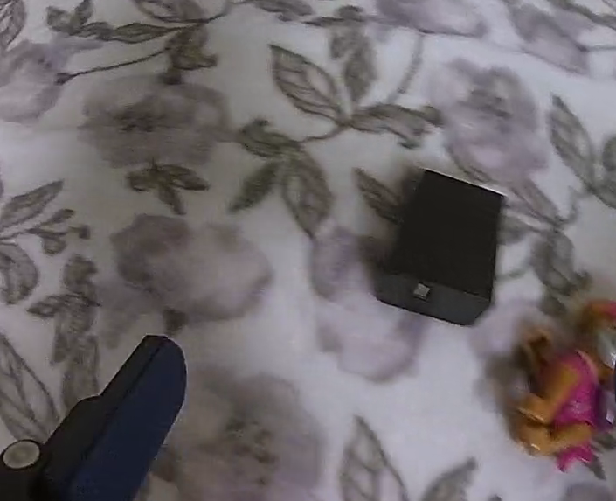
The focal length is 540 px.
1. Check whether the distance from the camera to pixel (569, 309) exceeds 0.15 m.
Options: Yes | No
Yes
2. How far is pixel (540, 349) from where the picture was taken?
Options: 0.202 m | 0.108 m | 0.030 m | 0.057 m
0.202 m
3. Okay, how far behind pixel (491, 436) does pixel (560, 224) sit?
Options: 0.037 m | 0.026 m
0.037 m
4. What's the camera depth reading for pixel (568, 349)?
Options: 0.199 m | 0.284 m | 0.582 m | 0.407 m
0.199 m
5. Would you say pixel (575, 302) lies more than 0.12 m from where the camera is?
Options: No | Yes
Yes
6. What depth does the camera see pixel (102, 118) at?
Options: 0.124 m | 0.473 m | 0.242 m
0.242 m
